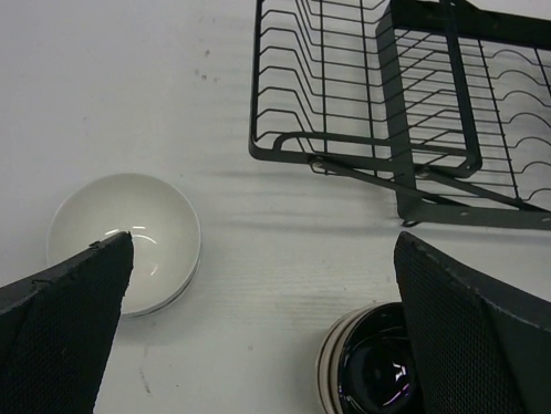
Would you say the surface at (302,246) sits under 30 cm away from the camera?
no
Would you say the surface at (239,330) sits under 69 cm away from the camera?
yes
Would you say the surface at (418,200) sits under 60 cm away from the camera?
yes
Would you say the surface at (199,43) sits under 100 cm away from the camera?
yes
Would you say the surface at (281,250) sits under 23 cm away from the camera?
no
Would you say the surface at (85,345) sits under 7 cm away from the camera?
no
